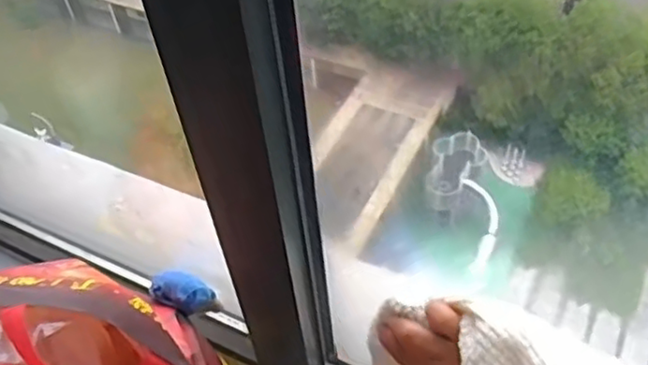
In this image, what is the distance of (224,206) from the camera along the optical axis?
50.4cm

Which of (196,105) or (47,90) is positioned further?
(47,90)

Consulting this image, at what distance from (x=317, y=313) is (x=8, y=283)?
28.6 cm

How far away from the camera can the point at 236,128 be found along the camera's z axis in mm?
420

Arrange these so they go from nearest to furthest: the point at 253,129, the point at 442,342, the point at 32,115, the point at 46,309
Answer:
the point at 253,129
the point at 442,342
the point at 46,309
the point at 32,115

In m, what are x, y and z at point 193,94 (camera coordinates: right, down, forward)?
(-0.085, -0.057, 0.421)

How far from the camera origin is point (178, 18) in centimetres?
36.9

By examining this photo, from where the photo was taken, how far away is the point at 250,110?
0.397 m

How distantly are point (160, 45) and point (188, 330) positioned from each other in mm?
341

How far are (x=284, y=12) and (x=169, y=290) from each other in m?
0.397

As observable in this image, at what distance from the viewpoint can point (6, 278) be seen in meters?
0.600

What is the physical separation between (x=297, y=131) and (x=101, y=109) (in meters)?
0.726

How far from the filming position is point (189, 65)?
1.309ft

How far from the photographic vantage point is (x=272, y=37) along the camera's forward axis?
37.8 cm

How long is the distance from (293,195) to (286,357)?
262 mm

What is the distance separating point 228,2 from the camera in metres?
0.339

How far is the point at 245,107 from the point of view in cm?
39.7

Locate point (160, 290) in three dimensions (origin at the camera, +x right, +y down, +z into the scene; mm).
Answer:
(-174, 115, 694)

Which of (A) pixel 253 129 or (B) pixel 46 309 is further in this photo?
(B) pixel 46 309

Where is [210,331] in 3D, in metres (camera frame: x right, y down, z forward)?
(-0.131, 0.172, 0.748)

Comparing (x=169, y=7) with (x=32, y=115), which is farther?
(x=32, y=115)

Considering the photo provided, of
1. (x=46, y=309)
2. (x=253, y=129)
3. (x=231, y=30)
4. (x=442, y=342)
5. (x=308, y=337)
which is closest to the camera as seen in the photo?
(x=231, y=30)

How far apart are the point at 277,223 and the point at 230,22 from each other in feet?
0.579
